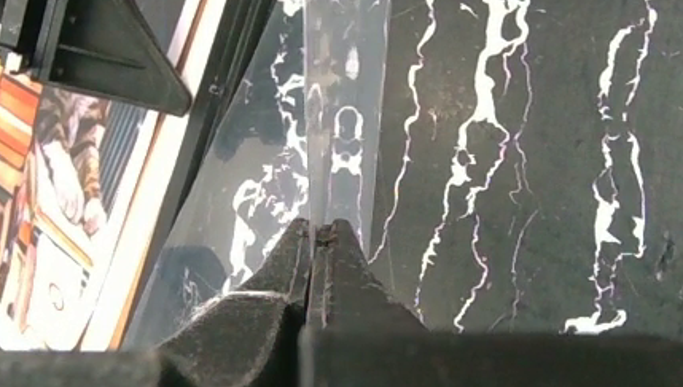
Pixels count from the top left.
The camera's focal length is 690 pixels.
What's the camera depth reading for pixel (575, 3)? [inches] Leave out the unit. 10.5
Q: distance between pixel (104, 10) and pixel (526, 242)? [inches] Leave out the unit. 10.2
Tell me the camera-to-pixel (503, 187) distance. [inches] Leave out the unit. 11.0
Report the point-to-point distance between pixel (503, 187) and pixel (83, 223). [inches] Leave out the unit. 12.7
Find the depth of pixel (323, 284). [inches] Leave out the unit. 4.0
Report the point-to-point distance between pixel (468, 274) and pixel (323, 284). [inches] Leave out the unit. 7.6
